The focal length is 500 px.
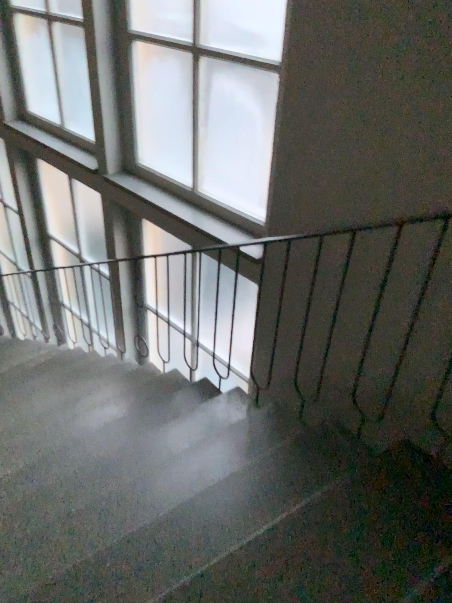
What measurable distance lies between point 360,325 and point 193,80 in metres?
1.68

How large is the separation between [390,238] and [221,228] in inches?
45.4

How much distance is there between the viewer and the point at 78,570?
151cm

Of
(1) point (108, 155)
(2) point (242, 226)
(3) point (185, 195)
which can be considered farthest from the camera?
(1) point (108, 155)

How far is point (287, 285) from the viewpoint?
2588mm

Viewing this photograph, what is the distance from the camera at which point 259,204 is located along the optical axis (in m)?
2.84

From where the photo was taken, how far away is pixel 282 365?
2578 millimetres

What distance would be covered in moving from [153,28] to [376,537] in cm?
281

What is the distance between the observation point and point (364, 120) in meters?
1.94

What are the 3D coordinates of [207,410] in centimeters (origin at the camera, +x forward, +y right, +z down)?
(252, -9, 57)

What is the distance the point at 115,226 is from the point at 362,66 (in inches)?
98.8

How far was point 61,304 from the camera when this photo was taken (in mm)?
4711

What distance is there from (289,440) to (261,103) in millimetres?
1665

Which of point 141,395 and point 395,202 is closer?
point 395,202

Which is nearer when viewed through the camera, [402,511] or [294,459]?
[402,511]

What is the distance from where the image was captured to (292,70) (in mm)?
2082

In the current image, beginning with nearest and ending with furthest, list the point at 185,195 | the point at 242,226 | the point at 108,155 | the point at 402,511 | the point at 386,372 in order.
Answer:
the point at 402,511
the point at 386,372
the point at 242,226
the point at 185,195
the point at 108,155

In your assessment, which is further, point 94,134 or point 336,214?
point 94,134

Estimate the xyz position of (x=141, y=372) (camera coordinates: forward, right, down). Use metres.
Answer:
(3.56, -0.59, 0.55)

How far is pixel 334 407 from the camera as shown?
2.65 meters

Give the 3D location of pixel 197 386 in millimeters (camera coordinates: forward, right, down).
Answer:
(2873, -156, 520)

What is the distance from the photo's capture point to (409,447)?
1.71 metres

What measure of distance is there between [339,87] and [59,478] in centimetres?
199
